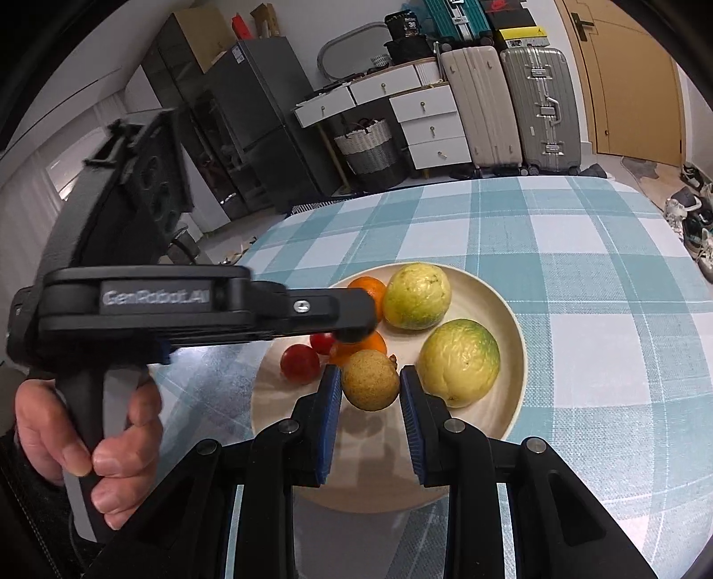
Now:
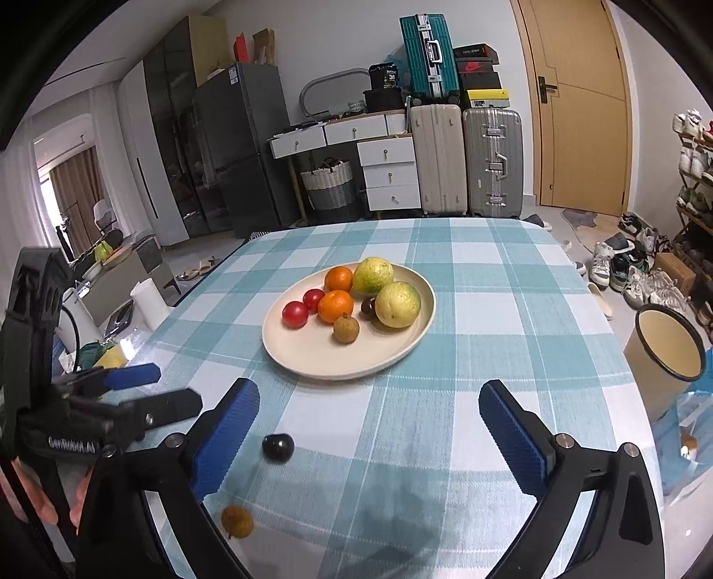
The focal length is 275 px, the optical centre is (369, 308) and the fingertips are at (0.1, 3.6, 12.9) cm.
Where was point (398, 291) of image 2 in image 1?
[460, 353]
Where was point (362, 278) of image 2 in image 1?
[395, 304]
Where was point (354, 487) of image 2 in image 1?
out of view
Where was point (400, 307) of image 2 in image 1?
[465, 384]
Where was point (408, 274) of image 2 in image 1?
[475, 289]
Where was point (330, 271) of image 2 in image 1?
[354, 282]
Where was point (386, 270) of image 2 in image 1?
[437, 288]
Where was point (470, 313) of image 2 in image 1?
[575, 358]
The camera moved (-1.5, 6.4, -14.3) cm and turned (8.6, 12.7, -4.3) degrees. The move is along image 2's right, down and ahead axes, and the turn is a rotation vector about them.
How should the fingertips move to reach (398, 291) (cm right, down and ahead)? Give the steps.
Match in image 1: (460, 353)
Lens distortion: small
Corrected for the turn = (460, 353) rotated by (-8.6, -12.7, 4.3) degrees = (393, 398)
Parallax in y = 398 − 291 = 107 px
Pixels from centre = 398 − 308 = 90 px
Depth = (focal length × move down − pixels from centre × move ahead) / parallax = (275 × 6.4 − 90 × (-14.3)) / 107 = (1760 − (-1287)) / 107 = 3047 / 107 = 28.5 cm
Right of the camera = (x − centre x) × depth / focal length = (398 − 369) × 28.5 / 275 = 3.0 cm
Down from the camera = (y − centre y) × depth / focal length = (291 − 308) × 28.5 / 275 = -1.8 cm
From the fingertips = (right, down, depth) − fingertips = (3.0, -1.8, 28.5) − (0.1, 3.6, 12.9) = (2.9, -5.4, 15.6) cm
If I closed now, would that point be between the fingertips? no
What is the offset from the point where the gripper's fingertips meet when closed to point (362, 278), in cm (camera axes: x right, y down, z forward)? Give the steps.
Match in image 1: (395, 304)
Lens distortion: small
Corrected for the turn = (395, 304) rotated by (-8.6, -12.7, 4.3) degrees = (332, 345)
Parallax in y = 345 − 278 = 67 px
Pixels from centre = 345 − 308 = 37 px
Depth = (focal length × move down − pixels from centre × move ahead) / parallax = (275 × 6.4 − 37 × (-14.3)) / 67 = (1760 − (-529.1)) / 67 = 2289.1 / 67 = 34.2 cm
Right of the camera = (x − centre x) × depth / focal length = (362 − 369) × 34.2 / 275 = -0.9 cm
Down from the camera = (y − centre y) × depth / focal length = (278 − 308) × 34.2 / 275 = -3.7 cm
From the fingertips = (right, down, depth) − fingertips = (-0.9, -3.7, 34.2) − (0.1, 3.6, 12.9) = (-1.0, -7.3, 21.3) cm
If I closed now, would that point be between the fingertips? no
